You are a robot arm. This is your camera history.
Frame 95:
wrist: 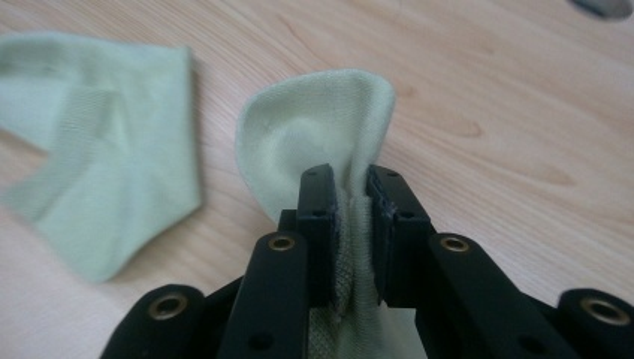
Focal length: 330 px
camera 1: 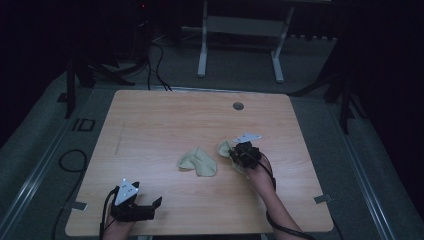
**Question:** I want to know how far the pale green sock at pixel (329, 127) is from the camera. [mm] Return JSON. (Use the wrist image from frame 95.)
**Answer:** {"value_mm": 116}

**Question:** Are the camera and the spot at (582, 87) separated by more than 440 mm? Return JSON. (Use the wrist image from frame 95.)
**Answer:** {"value": false}

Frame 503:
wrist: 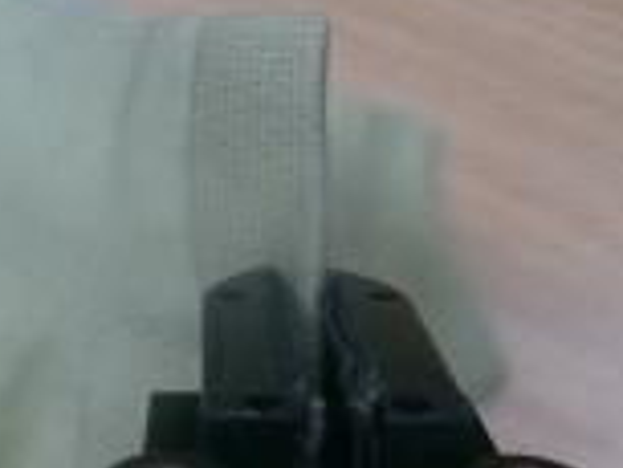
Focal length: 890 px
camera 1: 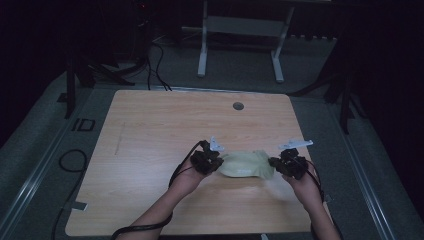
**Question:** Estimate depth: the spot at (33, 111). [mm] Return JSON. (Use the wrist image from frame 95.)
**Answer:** {"value_mm": 154}

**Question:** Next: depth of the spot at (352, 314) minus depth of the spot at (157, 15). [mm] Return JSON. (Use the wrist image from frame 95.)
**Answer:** {"value_mm": -114}

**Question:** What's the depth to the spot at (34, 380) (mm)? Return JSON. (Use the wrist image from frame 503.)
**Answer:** {"value_mm": 109}

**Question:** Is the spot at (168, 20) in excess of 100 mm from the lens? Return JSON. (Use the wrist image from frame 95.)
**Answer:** {"value": true}

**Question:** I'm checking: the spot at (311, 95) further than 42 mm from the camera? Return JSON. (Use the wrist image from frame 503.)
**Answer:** {"value": true}

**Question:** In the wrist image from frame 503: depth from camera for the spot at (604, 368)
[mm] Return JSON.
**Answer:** {"value_mm": 188}

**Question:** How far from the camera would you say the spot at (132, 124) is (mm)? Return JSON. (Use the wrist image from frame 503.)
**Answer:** {"value_mm": 110}

